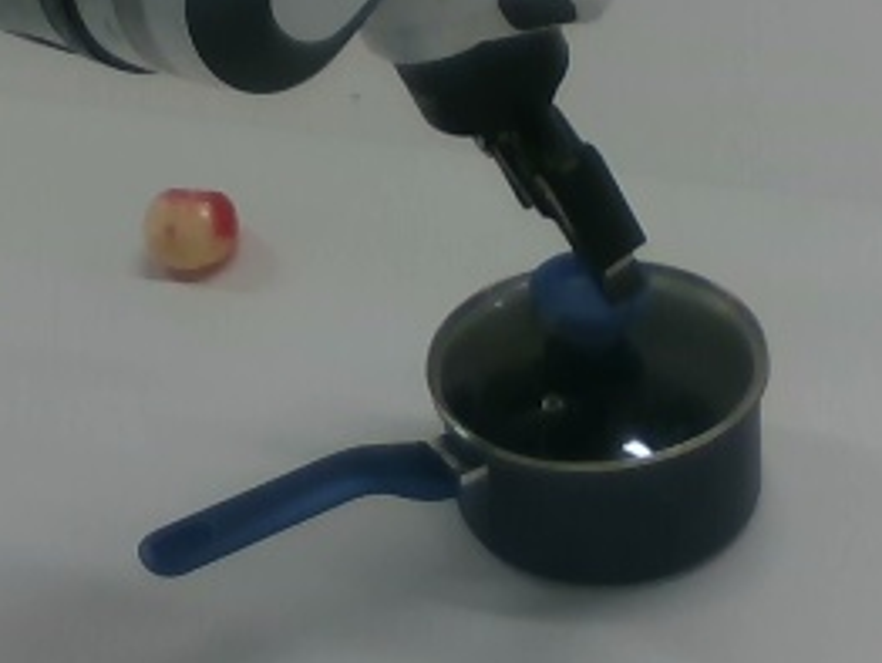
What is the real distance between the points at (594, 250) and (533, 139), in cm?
5.7
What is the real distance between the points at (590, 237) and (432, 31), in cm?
12.3
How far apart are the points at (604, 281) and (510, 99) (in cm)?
11.3
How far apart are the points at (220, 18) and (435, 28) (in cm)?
13.2
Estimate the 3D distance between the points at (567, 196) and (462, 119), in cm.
5.8
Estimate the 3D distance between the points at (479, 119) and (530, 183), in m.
0.05
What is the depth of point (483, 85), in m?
0.89
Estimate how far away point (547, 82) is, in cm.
90.7
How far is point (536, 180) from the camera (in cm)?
94.2
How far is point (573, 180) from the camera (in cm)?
89.8
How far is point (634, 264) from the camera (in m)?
0.95
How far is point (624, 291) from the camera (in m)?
0.96
